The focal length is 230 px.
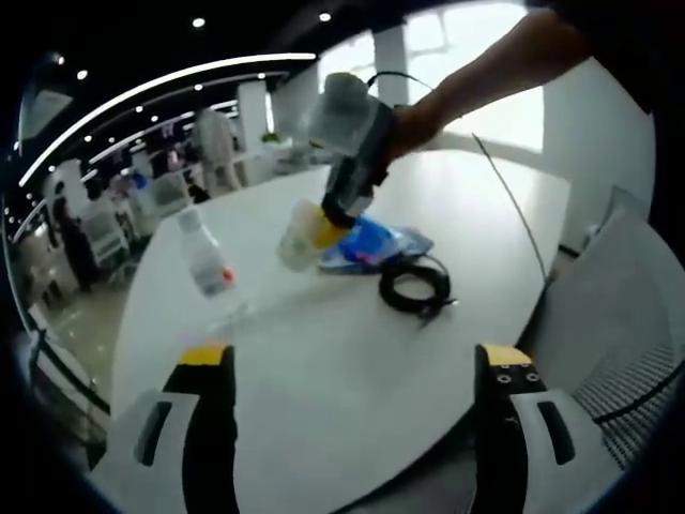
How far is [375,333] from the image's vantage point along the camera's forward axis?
0.893ft

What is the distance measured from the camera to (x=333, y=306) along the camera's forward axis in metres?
0.318

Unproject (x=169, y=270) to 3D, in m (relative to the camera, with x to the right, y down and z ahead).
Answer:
(-0.450, 0.042, 0.430)

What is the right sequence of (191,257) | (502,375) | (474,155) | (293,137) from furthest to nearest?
(293,137) → (474,155) → (191,257) → (502,375)

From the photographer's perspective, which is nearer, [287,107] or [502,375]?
[502,375]

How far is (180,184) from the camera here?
5.968 feet

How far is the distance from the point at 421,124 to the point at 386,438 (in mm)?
308

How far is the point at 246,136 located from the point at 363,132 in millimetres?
5764

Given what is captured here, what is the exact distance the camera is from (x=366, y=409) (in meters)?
0.187

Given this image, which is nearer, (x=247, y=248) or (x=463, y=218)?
(x=247, y=248)

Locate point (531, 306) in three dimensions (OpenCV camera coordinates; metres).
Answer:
(0.279, 0.082, 0.264)

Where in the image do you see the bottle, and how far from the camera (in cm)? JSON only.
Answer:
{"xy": [203, 259], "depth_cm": 23.6}

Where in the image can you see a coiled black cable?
(415, 287)

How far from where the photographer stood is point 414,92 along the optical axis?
2353 mm

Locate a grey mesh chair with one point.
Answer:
[632, 321]

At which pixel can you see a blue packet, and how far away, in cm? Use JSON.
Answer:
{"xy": [377, 244], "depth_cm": 37.9}

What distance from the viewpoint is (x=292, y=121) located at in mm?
4964

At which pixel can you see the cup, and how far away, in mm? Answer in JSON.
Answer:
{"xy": [298, 230], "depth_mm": 283}

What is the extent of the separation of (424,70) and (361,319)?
10.208ft

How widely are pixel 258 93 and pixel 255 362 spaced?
20.217 feet

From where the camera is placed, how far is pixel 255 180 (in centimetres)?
287.6

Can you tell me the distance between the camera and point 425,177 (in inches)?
36.35
